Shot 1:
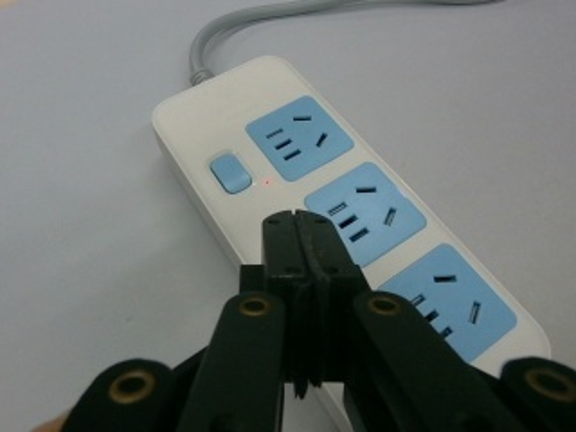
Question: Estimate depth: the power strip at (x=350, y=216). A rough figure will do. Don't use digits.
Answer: One hundred forty-six millimetres.

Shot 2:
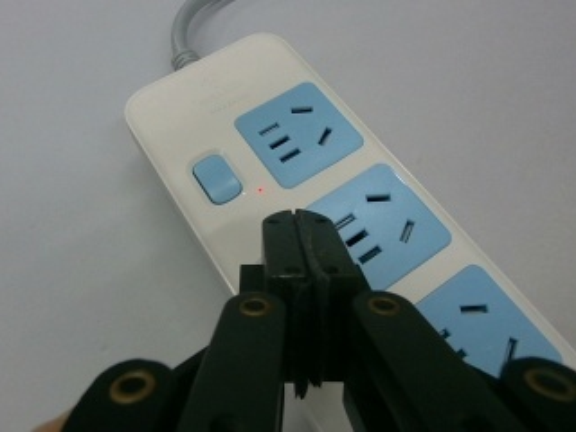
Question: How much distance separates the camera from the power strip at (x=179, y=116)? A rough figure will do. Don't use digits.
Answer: One hundred thirty-nine millimetres.

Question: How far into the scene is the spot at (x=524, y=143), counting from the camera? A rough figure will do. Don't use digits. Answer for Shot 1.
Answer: Two hundred six millimetres.

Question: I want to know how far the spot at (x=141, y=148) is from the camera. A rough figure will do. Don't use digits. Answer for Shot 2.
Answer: One hundred thirty-eight millimetres.

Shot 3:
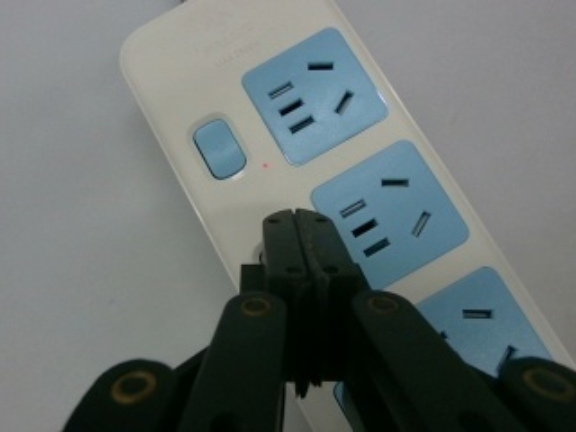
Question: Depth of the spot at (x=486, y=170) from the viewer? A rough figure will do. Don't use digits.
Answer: One hundred forty-six millimetres.

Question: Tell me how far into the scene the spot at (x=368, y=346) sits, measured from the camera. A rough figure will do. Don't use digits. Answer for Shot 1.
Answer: Sixty-five millimetres.

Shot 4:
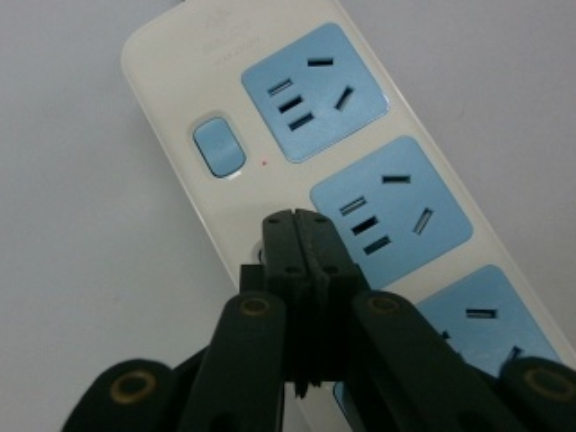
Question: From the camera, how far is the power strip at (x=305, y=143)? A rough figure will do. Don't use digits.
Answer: One hundred sixteen millimetres.

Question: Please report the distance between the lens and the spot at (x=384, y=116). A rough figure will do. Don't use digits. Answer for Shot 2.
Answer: One hundred seventy-eight millimetres.

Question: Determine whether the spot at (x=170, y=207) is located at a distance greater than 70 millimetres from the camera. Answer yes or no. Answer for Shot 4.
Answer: Yes.

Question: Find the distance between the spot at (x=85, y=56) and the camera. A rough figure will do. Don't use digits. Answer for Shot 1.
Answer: Two hundred twenty millimetres.

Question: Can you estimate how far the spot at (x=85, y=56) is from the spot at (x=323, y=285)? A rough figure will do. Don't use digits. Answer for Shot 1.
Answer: Two hundred nineteen millimetres.

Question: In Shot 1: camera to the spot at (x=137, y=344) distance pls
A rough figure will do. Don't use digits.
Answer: One hundred forty-eight millimetres.

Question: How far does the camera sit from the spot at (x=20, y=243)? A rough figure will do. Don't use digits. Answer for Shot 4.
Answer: One hundred forty-five millimetres.

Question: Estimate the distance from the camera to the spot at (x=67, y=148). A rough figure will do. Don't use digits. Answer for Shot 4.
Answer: One hundred fifty millimetres.

